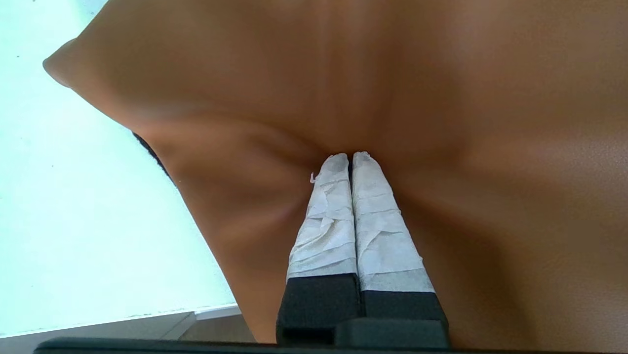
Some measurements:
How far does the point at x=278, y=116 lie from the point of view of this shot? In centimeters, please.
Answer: 14.2 centimetres
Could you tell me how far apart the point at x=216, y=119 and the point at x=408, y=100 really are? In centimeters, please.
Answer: 8.2 centimetres
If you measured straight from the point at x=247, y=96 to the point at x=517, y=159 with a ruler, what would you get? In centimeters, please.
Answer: 11.2 centimetres
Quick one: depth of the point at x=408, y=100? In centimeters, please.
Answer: 13.8 centimetres
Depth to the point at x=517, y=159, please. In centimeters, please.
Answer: 12.7 centimetres
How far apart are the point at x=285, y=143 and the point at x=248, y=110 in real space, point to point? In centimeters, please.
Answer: 2.2 centimetres
